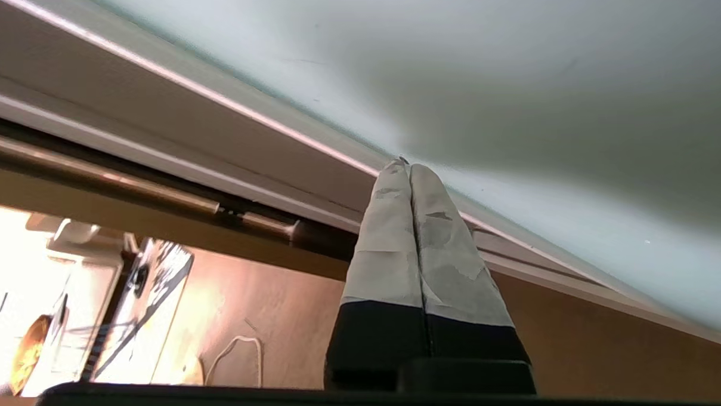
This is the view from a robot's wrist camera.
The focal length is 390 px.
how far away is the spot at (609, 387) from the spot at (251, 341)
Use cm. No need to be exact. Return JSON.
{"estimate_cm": 134}
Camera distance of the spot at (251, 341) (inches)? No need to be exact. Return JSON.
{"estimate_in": 64}
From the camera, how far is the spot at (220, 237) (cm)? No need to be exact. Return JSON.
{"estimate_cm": 72}
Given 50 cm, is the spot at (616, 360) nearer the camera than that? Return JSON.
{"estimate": false}
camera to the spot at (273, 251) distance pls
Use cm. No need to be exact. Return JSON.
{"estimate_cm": 78}
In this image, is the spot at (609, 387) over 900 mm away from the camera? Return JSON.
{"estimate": false}
